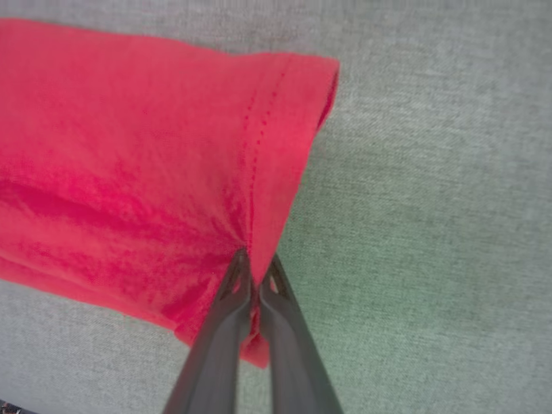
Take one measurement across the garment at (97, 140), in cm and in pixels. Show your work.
True size ≈ 11.3 cm
Endpoints: (78, 299), (111, 34)
Size in the image = √((111 − 78)² + (299 − 34)²) = 267 px
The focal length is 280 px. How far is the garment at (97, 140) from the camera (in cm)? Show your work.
Distance = focal length × true size / size in the image = 280 × 11.3 / 267 = 11.9 cm
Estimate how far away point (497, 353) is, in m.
0.107
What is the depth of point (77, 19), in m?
0.107
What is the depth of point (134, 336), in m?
0.134
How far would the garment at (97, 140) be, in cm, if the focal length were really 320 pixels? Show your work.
Distance = focal length × true size / size in the image = 320 × 11.3 / 267 = 13.5 cm
